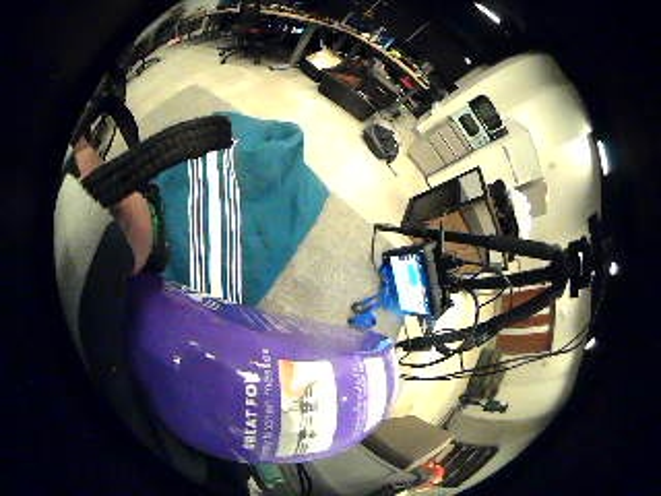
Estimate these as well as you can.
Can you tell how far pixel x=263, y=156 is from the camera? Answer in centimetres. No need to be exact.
14 cm

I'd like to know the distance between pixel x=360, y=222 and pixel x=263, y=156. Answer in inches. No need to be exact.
8 in

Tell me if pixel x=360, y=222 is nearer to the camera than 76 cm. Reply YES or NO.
YES

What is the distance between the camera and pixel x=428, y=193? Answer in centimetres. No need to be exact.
119 cm

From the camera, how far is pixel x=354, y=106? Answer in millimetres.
1142 mm

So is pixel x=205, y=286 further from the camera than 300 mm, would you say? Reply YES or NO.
NO

